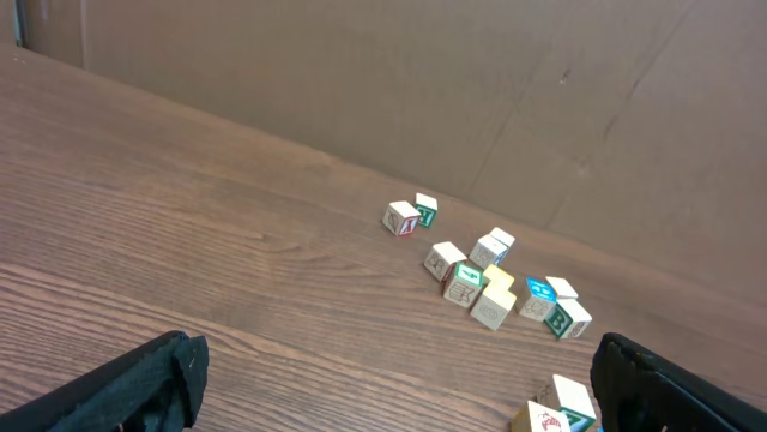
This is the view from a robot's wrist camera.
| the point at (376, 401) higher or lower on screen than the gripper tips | Lower. |
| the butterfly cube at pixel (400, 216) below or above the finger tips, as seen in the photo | Above. |
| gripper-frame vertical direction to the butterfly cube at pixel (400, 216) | Down. |
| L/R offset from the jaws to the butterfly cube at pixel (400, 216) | Right 1.9 cm. |
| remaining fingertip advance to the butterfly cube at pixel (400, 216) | 35.0 cm. |
